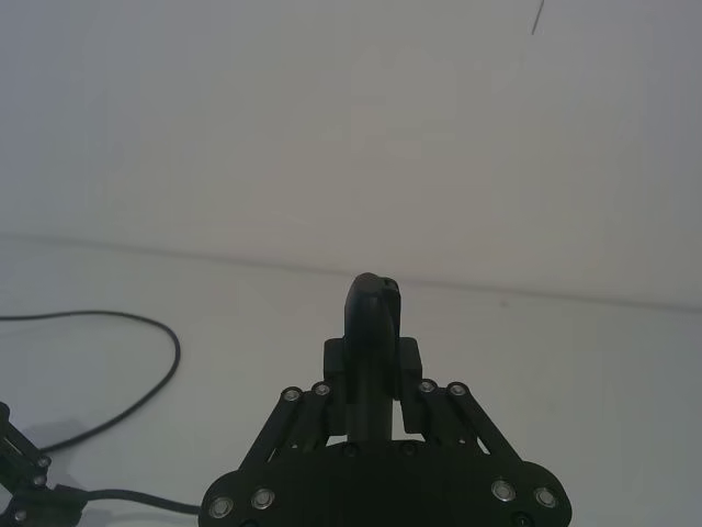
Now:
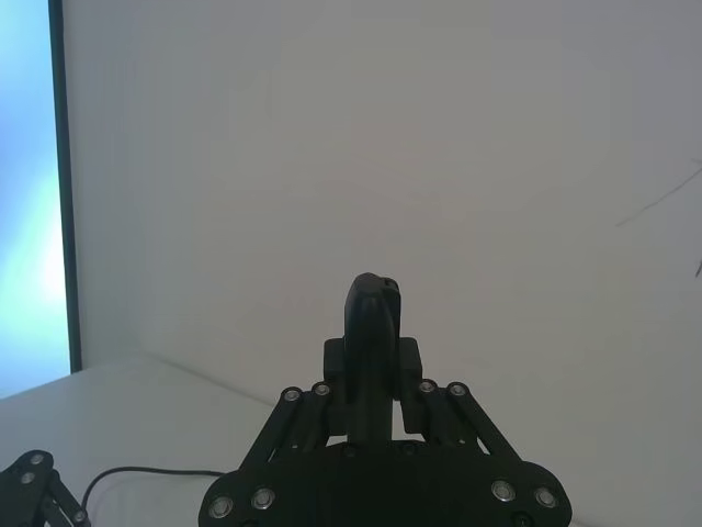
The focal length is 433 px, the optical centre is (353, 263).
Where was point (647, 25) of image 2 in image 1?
out of view
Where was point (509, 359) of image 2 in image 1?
[385, 143]
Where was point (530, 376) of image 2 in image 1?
[405, 156]
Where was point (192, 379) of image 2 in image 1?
[64, 239]
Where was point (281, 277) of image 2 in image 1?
[139, 100]
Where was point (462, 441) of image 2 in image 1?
on the gripper
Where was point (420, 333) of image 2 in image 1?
[298, 134]
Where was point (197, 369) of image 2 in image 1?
[69, 230]
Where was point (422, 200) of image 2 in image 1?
out of view
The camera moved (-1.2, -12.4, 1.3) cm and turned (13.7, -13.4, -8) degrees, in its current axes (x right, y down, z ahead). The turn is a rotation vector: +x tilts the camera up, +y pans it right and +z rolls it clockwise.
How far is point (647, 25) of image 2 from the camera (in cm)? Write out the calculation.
In image 1: out of view, so can't triangulate
Depth by eye ~ 41.0 cm
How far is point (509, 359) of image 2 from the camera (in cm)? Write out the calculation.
In image 1: (385, 143)
Lens distortion: small
Corrected for the turn = (385, 143) rotated by (-13.7, 13.4, 8) degrees = (497, 259)
Parallax in y = 259 - 359 = -100 px
Pixels from centre = 259 - 263 = -4 px
Depth = (focal length * move down - pixels from centre * move ahead) / parallax = (433 * (-12.4) - (-4) * 1.3) / (-100) = (-5369.2 - (-5.2)) / (-100) = -5364 / (-100) = 53.6 cm
